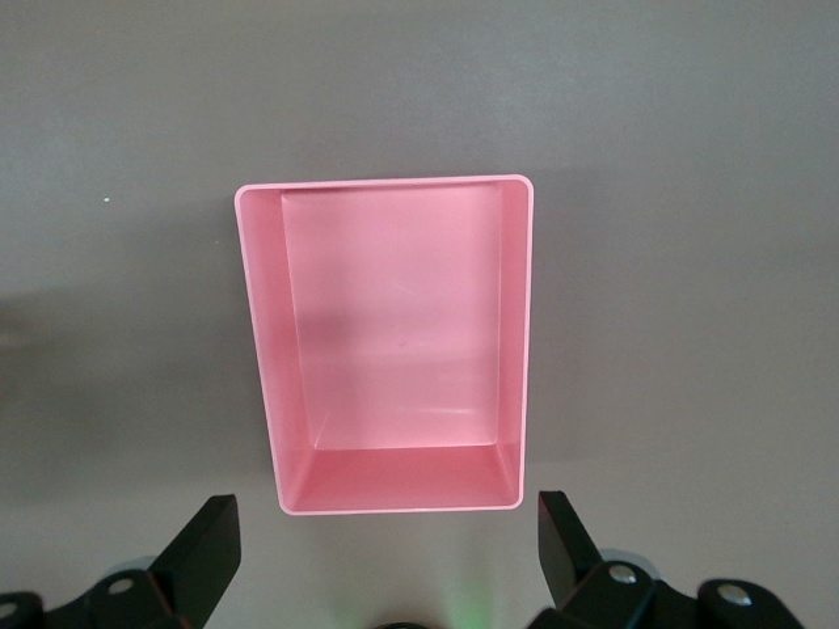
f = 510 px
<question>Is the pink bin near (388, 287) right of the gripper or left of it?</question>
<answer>Left, I think.</answer>
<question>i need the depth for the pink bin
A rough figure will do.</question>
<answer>Somewhere near 53 cm.</answer>
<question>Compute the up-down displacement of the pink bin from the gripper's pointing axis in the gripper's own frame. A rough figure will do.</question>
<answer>Shift 5 cm up to line up.</answer>
